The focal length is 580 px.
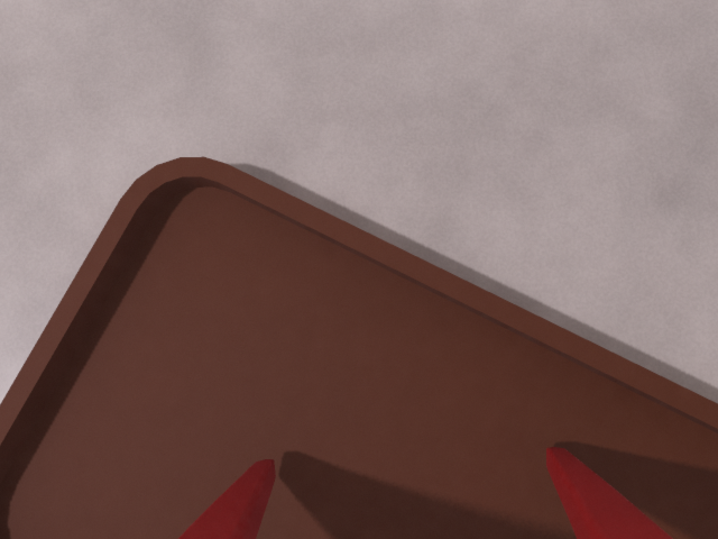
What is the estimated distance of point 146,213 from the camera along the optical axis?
154mm

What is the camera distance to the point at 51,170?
0.166 metres

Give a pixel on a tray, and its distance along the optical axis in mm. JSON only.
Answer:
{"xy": [344, 396], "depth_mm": 145}

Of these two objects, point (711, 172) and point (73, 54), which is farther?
point (73, 54)

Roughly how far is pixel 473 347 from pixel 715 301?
0.207 feet

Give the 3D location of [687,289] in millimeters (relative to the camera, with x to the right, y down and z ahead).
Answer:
(84, 5, 142)

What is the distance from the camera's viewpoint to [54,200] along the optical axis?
0.541 feet

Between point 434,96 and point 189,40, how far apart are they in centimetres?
7.2

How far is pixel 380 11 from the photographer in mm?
163

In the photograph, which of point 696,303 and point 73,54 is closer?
point 696,303

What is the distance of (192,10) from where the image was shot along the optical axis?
0.557 feet

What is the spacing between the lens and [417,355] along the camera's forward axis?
14.4 centimetres

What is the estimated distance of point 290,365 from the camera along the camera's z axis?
14.8 centimetres

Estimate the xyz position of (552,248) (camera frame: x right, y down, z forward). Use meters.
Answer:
(0.051, -0.005, 0.148)

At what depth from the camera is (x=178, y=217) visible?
0.157 metres

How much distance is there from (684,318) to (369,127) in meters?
0.096

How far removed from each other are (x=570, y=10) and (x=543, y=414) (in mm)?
110
